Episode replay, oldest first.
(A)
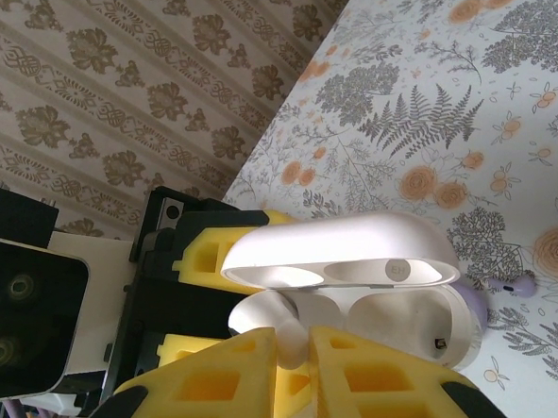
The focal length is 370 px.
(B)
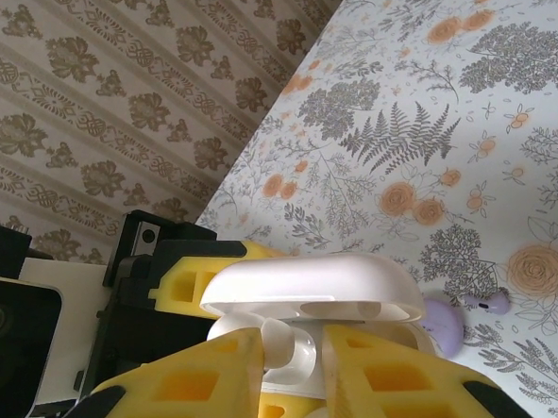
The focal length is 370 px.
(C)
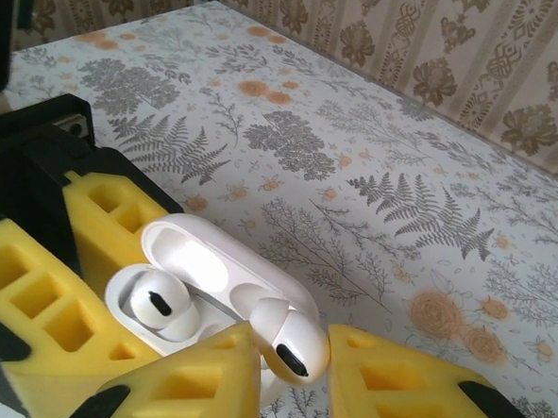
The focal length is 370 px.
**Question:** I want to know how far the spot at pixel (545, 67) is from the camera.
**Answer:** 16.5 inches

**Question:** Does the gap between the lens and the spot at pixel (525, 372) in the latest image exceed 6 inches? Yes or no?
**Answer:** Yes

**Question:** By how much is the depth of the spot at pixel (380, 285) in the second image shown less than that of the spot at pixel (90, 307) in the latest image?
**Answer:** 0.9 inches

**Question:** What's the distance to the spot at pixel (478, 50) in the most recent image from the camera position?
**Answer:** 18.2 inches

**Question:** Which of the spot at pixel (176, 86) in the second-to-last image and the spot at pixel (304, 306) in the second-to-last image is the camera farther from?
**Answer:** The spot at pixel (176, 86) in the second-to-last image

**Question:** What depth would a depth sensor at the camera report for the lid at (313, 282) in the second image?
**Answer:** 3.3 inches

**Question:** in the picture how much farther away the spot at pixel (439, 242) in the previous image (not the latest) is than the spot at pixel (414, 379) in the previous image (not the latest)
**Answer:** 10.3 inches

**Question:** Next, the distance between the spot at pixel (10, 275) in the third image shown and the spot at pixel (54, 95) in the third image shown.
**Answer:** 17.6 inches

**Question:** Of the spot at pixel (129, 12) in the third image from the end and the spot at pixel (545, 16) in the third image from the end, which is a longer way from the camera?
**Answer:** The spot at pixel (129, 12) in the third image from the end

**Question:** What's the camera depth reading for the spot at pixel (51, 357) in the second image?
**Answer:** 5.4 inches

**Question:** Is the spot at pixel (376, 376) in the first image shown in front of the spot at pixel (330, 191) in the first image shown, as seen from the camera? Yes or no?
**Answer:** Yes

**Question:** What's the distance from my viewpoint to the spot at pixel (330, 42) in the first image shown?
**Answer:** 25.2 inches

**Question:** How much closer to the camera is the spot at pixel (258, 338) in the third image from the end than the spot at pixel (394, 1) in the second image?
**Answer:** 18.7 inches

